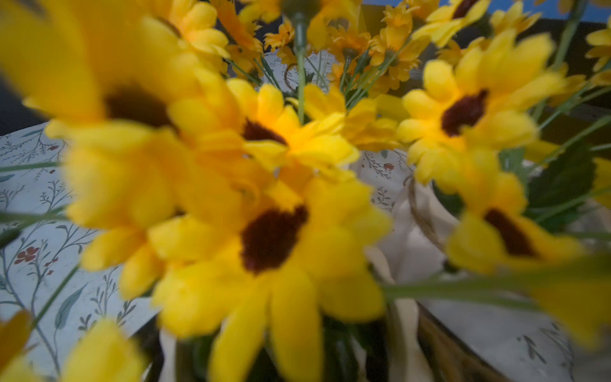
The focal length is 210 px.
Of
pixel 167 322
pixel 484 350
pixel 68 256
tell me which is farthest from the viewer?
pixel 68 256

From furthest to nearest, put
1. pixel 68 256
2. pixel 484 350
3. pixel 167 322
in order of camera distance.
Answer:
pixel 68 256 → pixel 484 350 → pixel 167 322

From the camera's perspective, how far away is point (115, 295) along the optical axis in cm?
16.0

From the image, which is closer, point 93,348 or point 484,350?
point 93,348

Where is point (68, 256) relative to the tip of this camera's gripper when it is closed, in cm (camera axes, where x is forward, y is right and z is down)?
(9.3, -20.1, 0.6)

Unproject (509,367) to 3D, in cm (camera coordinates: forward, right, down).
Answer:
(12.7, 12.7, 10.0)

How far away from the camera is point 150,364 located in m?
0.067

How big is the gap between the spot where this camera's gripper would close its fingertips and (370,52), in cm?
17.0

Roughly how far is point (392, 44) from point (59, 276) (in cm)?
31.2

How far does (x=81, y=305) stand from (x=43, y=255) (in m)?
0.076

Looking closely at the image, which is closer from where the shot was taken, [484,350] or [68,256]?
[484,350]

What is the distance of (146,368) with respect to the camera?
0.210 ft

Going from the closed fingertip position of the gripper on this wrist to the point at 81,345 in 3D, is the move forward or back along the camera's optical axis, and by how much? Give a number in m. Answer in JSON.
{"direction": "back", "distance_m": 0.043}

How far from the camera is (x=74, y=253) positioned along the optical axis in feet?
0.623

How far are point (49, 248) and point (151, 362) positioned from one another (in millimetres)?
217

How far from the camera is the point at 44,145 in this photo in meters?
0.313

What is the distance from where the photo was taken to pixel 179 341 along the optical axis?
7.6 centimetres

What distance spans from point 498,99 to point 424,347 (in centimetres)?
9.1

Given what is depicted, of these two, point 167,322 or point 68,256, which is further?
point 68,256

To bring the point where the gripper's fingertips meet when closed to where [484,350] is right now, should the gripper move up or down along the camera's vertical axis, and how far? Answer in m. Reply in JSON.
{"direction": "down", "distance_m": 0.044}

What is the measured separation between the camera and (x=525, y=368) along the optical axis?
0.416 feet

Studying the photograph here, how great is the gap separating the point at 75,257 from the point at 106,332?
197mm

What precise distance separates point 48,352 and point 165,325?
0.571 feet

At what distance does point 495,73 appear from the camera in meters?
0.081

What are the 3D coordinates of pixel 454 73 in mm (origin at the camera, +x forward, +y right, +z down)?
(93, 69, -46)

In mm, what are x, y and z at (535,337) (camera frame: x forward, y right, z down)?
(136, 152, 89)

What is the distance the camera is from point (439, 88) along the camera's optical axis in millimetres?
95
